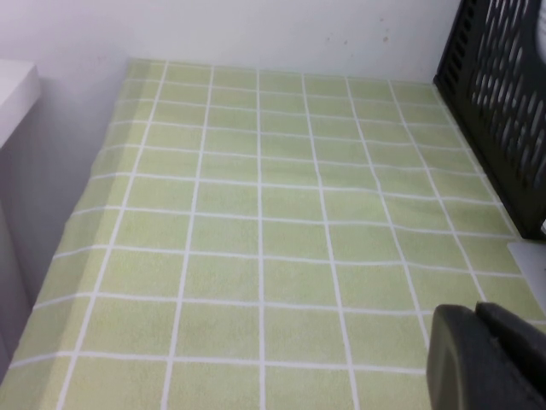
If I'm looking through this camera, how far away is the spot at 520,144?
0.423 m
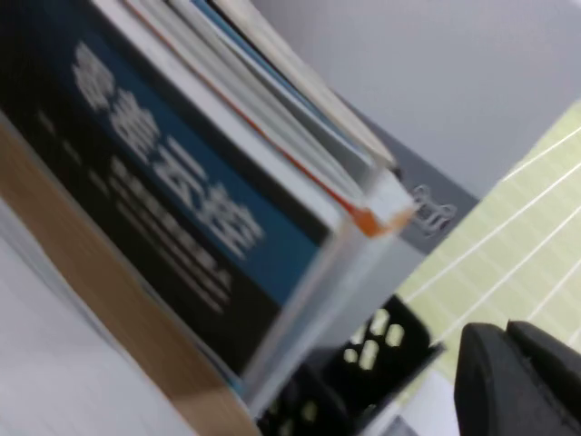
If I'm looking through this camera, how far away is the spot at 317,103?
0.102 m
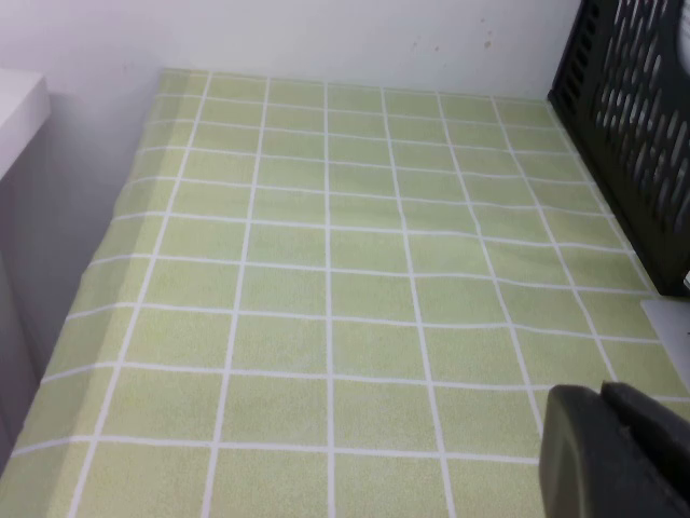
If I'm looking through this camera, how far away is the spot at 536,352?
0.348 m
